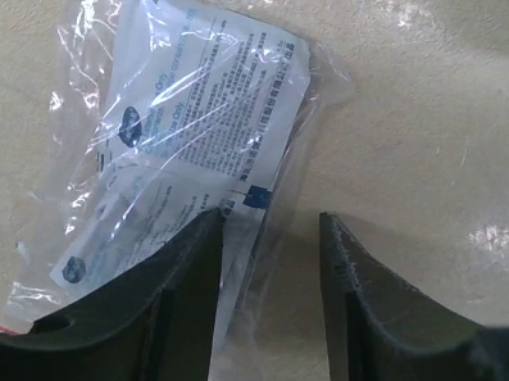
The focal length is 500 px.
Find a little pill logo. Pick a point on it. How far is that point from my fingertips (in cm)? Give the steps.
Where the fingertips would meet: at (269, 225), depth ≈ 14.8 cm
Little pill logo: at (130, 131), depth ≈ 14.8 cm
Forward = object depth - fingertip depth = 14.8 - 14.8 = 0.0 cm
Right of the fingertips ≈ -4.1 cm
Down from the fingertips ≈ -2.8 cm
Distance = √(forward² + right² + down²) = √(0.0² + (-4.1)² + (-2.8)²) = 5.0 cm
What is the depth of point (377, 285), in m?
0.09
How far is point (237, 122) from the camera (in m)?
0.14
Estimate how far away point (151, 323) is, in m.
0.07
